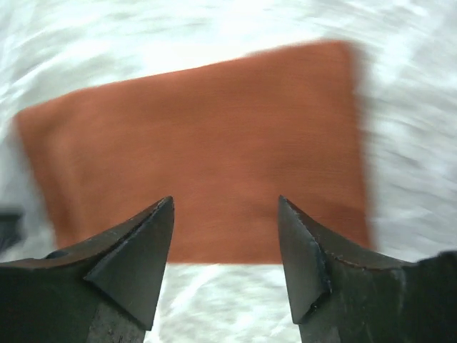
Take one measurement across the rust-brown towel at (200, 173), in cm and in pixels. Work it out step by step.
Real span ≈ 15.9 cm
Opposite edges: (180, 71), (218, 262)
Span in the image = √((218 − 180)² + (262 − 71)²) = 195 px
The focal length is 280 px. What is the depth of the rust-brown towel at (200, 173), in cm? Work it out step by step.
Distance from the camera = focal length × real span ÷ span in the image = 280 × 15.9 ÷ 195 = 22.8 cm
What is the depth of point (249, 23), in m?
0.209
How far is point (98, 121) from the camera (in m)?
0.247
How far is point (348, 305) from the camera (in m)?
0.058
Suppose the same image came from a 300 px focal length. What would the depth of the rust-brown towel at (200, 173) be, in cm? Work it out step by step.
Distance from the camera = focal length × real span ÷ span in the image = 300 × 15.9 ÷ 195 = 24.5 cm
